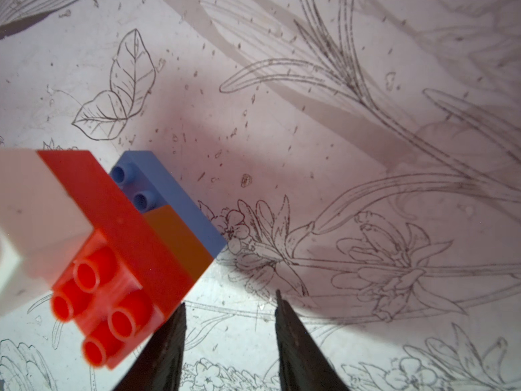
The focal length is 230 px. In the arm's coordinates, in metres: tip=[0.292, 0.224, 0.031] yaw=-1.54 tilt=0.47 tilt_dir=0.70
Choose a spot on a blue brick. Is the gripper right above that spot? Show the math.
Blue brick: pixel (142, 177)
Where the gripper would land: (244, 285)
Error right in the image ≈ -0.044 m
Error up in the image ≈ 0.053 m
Image right, in the arm's axes = (cos(yaw), sin(yaw)) = (cos(-1.54), sin(-1.54)) = (0.031, -1.000)
Image up, in the arm's axes = (-sin(yaw), cos(yaw)) = (1.000, 0.031)
Move = error right × image right + error up × image up = -0.044 × (0.031, -1.000) + 0.053 × (1.000, 0.031) = (0.052, 0.046) m
Goal = tip + move = (0.292, 0.224) + (0.052, 0.046) = (0.344, 0.270) m
Distance to move = √(0.052² + 0.046²) = 0.069 m
Lined up (within 0.02 m)? 0.069 ≥ 0.02, so no
